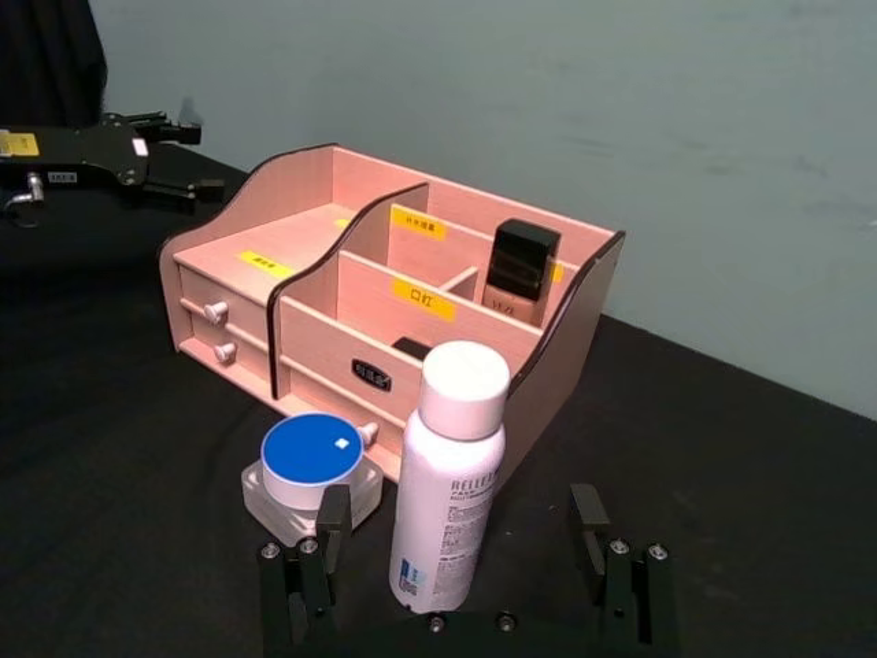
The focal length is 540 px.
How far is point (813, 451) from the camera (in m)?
0.418
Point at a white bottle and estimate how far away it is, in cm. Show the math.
Position in the image: (455, 435)
Edge pixels: (402, 468), (493, 487)
Size in pixels = √((493 - 402)² + (487 - 468)²) = 93 px
Actual size ≈ 3.9 cm
Depth = focal length · actual size / size in pixels = 540 · 3.9 / 93 = 22.6 cm
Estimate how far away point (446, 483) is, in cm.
21.7
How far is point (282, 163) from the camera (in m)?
0.450
